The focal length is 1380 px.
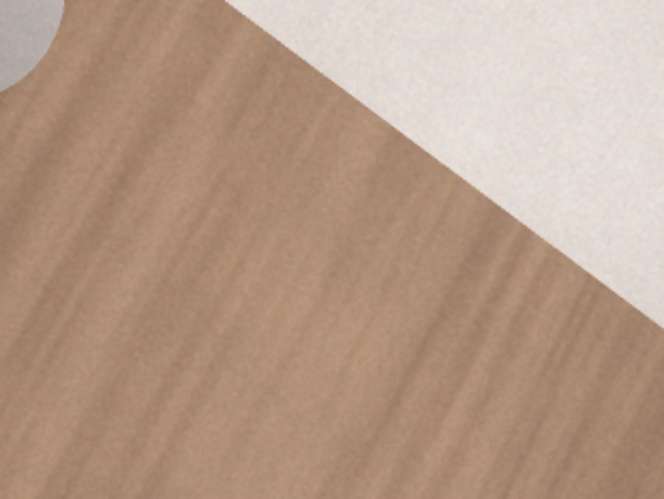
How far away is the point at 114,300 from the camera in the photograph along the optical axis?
214 millimetres

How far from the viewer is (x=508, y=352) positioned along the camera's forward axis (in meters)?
0.251

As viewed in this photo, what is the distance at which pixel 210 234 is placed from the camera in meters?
0.222

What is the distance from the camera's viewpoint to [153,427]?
0.714 ft

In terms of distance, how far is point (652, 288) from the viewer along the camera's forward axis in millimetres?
268

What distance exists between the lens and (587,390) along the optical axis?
260mm

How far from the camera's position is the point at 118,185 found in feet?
0.704
